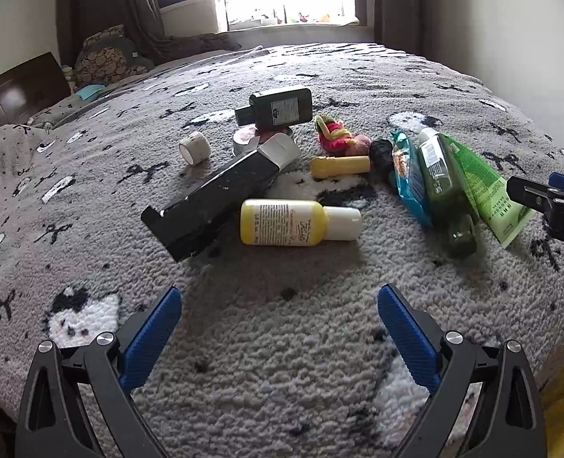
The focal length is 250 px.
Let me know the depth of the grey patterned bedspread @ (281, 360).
118 mm
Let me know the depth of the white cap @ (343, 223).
160 mm
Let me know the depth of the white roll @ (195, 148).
245 mm
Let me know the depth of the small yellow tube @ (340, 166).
216 mm
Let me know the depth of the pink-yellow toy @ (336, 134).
236 mm
